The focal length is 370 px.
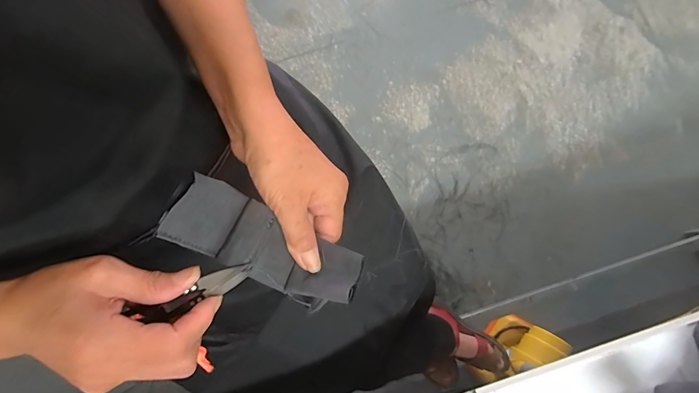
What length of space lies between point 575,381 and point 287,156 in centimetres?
31.2

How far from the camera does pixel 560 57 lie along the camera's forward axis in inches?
48.38

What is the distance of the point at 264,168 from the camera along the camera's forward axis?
0.776ft

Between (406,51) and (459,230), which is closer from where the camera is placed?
(459,230)

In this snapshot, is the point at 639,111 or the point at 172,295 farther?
the point at 639,111

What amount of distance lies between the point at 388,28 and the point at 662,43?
0.898 m

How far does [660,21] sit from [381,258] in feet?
4.682

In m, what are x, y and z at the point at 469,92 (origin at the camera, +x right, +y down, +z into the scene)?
(0.389, -0.337, 1.215)

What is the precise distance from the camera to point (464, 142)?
1.175 metres

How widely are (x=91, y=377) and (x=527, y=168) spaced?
3.926ft

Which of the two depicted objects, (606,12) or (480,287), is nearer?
(480,287)

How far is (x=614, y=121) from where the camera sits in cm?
122.3

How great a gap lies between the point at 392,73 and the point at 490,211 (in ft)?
1.753

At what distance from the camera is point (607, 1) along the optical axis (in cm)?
128.2

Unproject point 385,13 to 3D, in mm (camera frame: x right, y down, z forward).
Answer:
(124, -625, 1276)

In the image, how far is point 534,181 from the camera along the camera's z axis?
3.783 ft

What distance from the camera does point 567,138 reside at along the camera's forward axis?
118.0cm

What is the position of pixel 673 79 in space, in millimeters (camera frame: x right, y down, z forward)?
(1063, -384, 1228)

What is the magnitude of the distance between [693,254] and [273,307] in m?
1.206

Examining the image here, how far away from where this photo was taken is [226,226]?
24.7 cm

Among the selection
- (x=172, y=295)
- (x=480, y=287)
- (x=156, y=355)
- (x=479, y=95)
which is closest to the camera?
(x=156, y=355)

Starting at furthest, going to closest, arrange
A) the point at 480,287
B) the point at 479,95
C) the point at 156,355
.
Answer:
the point at 479,95
the point at 480,287
the point at 156,355

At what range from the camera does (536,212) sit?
112.4 centimetres
